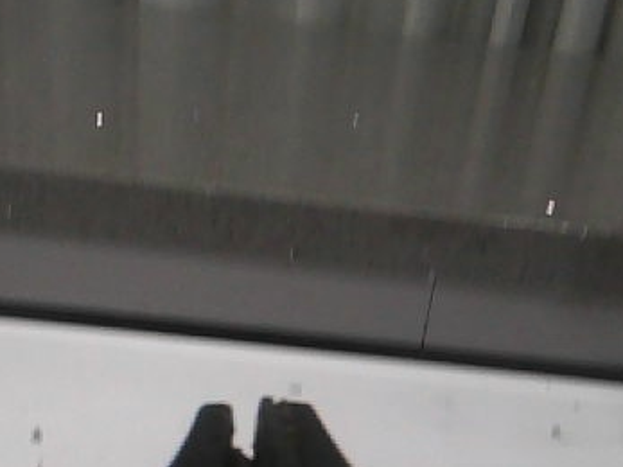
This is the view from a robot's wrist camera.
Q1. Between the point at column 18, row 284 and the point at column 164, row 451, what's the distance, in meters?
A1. Just about 0.164 m.

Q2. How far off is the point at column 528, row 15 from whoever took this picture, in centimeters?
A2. Estimated at 113.5 cm.

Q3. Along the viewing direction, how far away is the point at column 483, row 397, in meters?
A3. Looks like 0.519 m.

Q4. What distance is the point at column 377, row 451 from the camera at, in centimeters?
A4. It's about 45.4 cm away.

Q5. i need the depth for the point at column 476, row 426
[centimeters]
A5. It's 48.9 cm away.

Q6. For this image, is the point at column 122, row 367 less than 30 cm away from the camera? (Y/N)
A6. N

